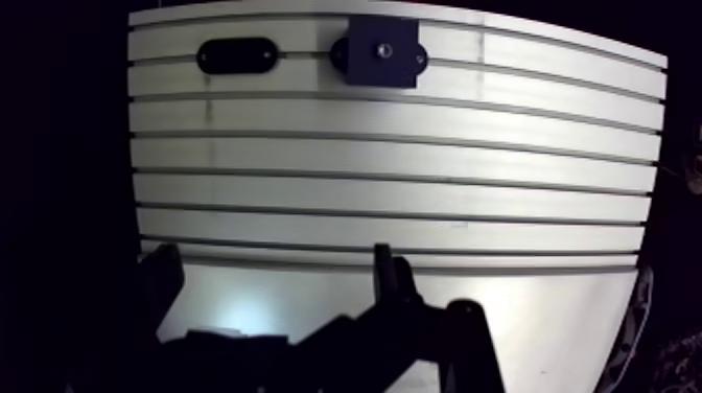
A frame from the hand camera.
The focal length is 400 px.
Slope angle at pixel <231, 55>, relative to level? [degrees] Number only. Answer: 9
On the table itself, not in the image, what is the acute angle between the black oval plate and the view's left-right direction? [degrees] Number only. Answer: 4
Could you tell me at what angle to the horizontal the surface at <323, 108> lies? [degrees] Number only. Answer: 0
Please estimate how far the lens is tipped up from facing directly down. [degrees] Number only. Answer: 14
